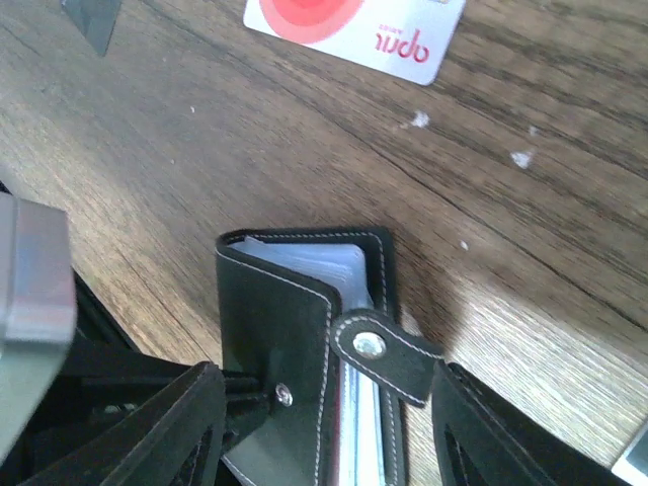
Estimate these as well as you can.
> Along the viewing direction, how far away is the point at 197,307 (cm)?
20.7
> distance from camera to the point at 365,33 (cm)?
13.2
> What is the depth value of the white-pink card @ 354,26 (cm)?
13.4
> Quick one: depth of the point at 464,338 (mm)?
131
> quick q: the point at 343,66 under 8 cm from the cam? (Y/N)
N.
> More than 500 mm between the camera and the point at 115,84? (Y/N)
N.
